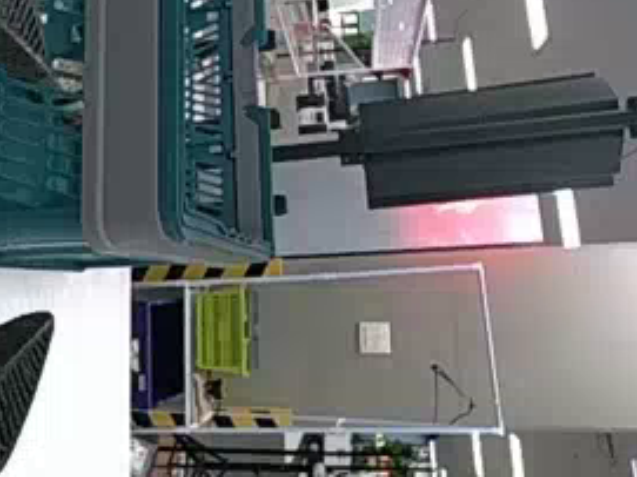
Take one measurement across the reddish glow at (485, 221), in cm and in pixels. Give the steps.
Real size ~ 58.4 cm
Edge pixels: (401, 226), (539, 219)
Apparent size = sqrt((539 - 401)**2 + (226 - 219)**2) = 138 px
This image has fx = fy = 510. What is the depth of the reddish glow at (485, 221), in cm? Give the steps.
Distance = focal length * real size / apparent size = 510 * 58.4 / 138 = 215.8 cm
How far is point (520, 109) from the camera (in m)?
1.47
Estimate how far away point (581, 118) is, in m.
1.39
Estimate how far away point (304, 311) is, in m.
2.26
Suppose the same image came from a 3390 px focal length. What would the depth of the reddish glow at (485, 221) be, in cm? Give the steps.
Distance = focal length * real size / apparent size = 3390 * 58.4 / 138 = 1434.6 cm
